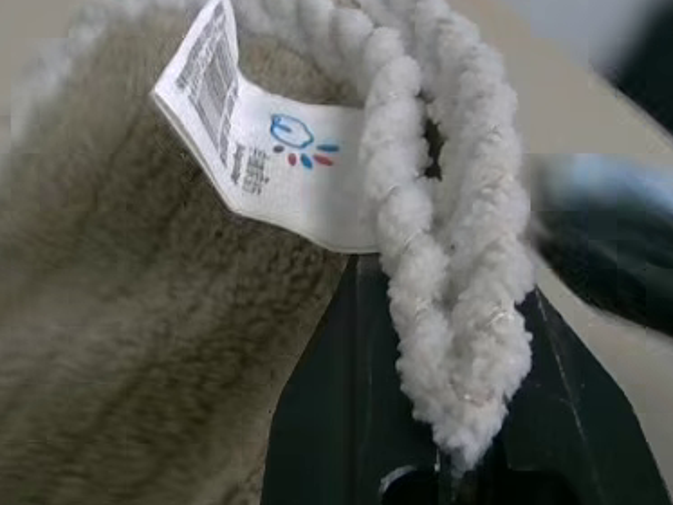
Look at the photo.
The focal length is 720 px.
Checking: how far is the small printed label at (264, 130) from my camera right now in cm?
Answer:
10.7 cm
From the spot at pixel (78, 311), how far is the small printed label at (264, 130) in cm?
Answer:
4.1 cm
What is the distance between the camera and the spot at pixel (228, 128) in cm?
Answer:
10.4 cm
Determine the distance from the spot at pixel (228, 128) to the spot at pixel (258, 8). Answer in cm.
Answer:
2.3 cm
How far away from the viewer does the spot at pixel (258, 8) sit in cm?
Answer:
11.3 cm
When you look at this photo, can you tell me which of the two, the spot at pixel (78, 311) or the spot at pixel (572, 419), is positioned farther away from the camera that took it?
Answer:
the spot at pixel (78, 311)
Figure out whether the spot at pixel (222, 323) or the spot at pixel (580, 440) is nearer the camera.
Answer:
the spot at pixel (580, 440)
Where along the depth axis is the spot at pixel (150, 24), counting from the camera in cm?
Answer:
11.2 cm
